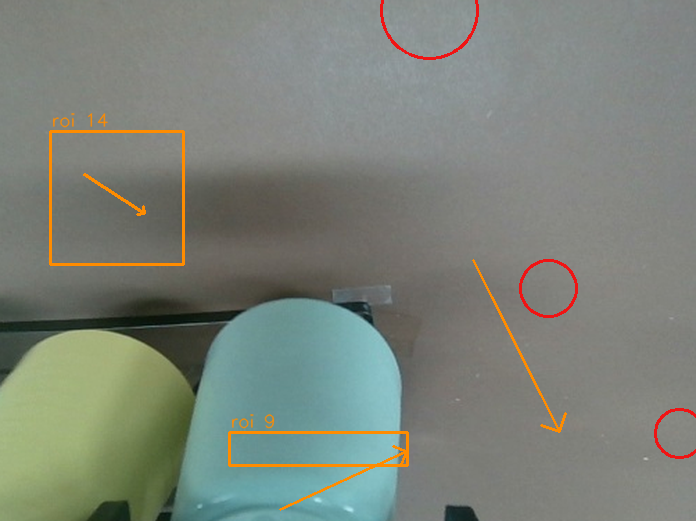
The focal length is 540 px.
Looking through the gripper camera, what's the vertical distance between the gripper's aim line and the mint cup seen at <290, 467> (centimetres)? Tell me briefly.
Should be 2.7 cm up.
